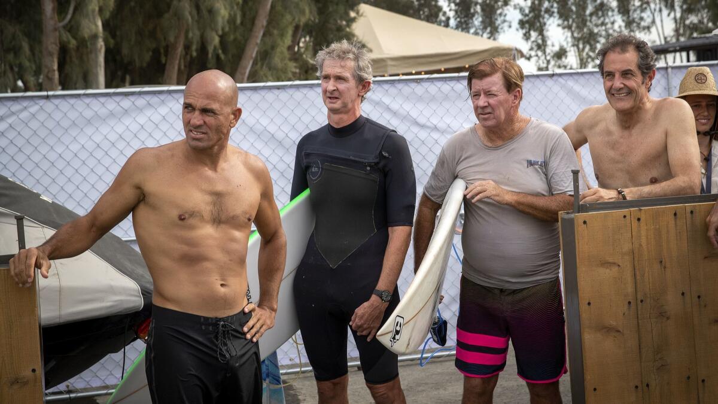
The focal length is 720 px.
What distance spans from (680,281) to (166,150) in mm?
2266

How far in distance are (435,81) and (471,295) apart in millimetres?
2807

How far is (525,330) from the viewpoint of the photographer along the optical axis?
3.45 metres

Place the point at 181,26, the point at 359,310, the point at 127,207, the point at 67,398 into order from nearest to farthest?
the point at 127,207 < the point at 359,310 < the point at 67,398 < the point at 181,26

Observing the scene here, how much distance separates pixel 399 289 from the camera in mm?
6070

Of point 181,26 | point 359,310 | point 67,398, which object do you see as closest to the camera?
point 359,310

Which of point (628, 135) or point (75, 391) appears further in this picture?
point (75, 391)

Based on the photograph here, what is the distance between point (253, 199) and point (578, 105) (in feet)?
13.2

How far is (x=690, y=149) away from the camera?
347 cm

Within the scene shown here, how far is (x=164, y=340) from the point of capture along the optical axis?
9.25ft

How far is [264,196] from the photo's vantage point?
319 cm

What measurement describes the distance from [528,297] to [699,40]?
33.2 feet

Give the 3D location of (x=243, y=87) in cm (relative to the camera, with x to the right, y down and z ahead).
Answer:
(-91, -91, 572)

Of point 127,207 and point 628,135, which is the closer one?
point 127,207

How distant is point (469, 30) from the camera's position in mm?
40281

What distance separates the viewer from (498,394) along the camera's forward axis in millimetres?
5168

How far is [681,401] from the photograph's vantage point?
3160 millimetres

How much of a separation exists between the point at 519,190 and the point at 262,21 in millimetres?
10743

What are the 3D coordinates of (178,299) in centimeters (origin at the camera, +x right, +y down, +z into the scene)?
(-71, 38, 284)

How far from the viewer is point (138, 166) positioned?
9.27 feet

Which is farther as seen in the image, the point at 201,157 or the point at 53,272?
the point at 53,272

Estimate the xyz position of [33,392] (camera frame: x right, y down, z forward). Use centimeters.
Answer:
(-125, 73, 279)

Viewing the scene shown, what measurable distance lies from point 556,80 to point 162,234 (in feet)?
14.3
